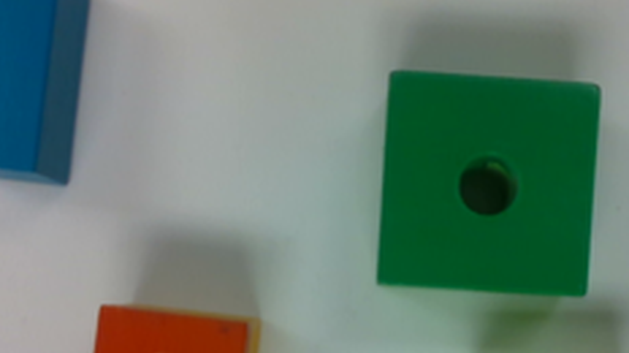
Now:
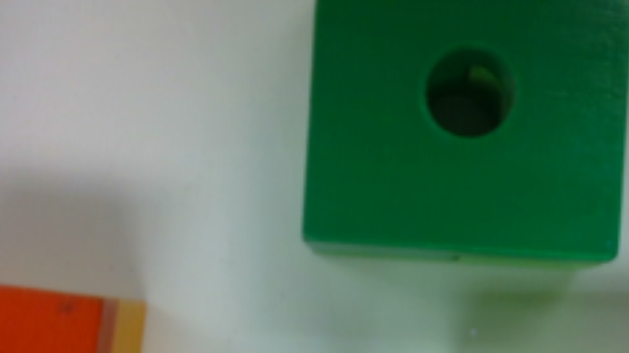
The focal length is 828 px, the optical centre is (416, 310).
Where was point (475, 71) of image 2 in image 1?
[491, 164]
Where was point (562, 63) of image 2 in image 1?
[550, 166]
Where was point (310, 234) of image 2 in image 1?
[382, 281]
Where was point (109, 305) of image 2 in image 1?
[249, 327]
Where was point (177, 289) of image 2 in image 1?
[282, 309]
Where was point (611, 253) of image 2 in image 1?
[582, 292]
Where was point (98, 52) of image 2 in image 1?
[227, 144]
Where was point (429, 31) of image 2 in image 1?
[461, 145]
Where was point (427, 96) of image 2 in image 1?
[459, 186]
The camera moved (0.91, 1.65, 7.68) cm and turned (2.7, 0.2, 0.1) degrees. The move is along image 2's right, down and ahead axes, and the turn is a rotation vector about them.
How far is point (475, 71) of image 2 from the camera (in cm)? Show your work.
Same point in image 1: (491, 164)
Lens distortion: small
Without the rotation = (491, 164) rotated by (-2.7, -0.2, -0.1) degrees = (487, 204)
Disparity in y = 204 - 71 = 133 px
Pixels from centre = 204 - 310 = -106 px
Depth = (focal length * move down - pixels from centre * move ahead) / disparity = (828 * 1.65 - (-106) * 7.68) / 133 = (1366.2 - (-814.08)) / 133 = 2180.28 / 133 = 16.4 cm
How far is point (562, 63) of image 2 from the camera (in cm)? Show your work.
Same point in image 1: (550, 166)
Lens distortion: small
Without the rotation = (550, 166) rotated by (-2.7, -0.2, -0.1) degrees = (546, 206)
Disparity in y = 206 - 63 = 143 px
Pixels from centre = 206 - 310 = -104 px
Depth = (focal length * move down - pixels from centre * move ahead) / disparity = (828 * 1.65 - (-104) * 7.68) / 143 = (1366.2 - (-798.72)) / 143 = 2164.92 / 143 = 15.1 cm
